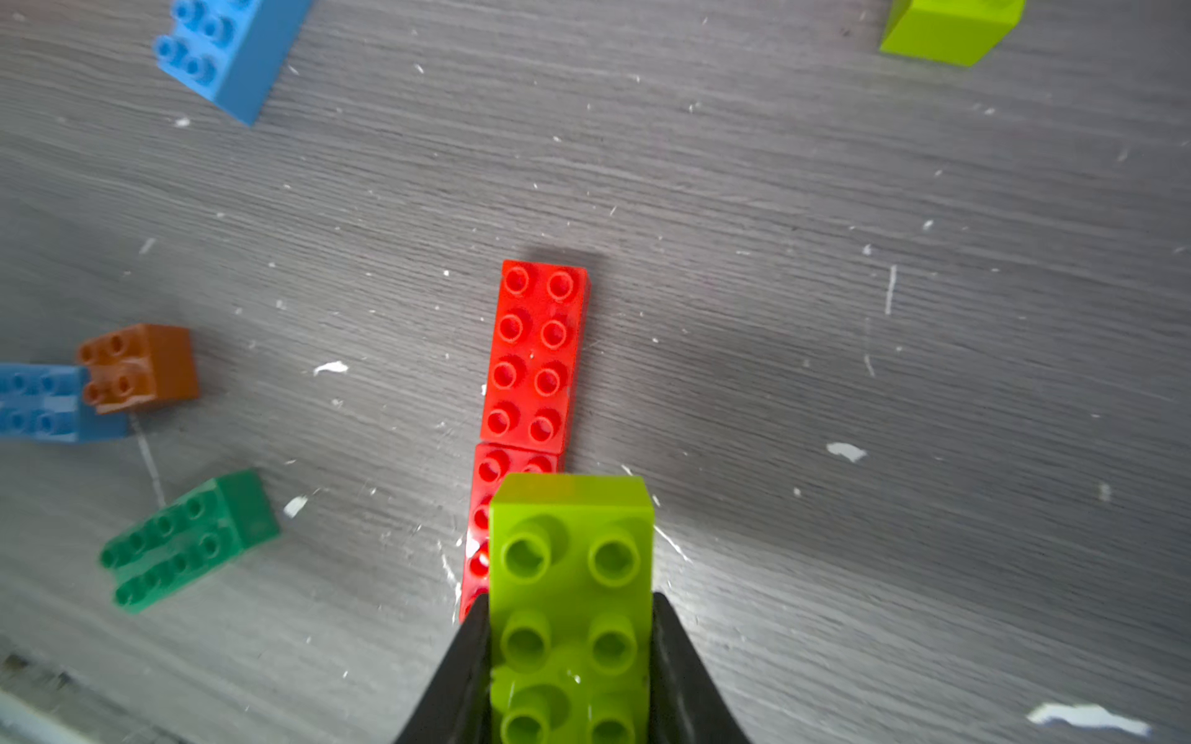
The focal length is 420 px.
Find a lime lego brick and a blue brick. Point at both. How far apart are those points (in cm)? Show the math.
Lime lego brick: pixel (572, 525), depth ≈ 7.0 cm
Blue brick: pixel (225, 50), depth ≈ 17.3 cm
Difference across the image ≈ 20.8 cm
Depth difference = 17.3 - 7.0 = 10.3 cm
Distance = sqrt(difference across the image^2 + depth difference^2) = sqrt(20.8^2 + 10.3^2) = 23.2 cm
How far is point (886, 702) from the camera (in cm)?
15.0
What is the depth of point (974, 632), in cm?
14.5
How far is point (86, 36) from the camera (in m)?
0.208
